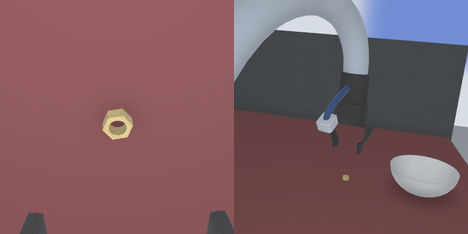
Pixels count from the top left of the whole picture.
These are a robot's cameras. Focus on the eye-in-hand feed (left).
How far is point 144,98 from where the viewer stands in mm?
195

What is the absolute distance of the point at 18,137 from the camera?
0.210 meters

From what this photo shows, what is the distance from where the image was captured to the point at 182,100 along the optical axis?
0.645 feet

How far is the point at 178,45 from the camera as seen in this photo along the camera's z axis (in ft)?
0.579

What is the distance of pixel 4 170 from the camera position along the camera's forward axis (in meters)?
0.225
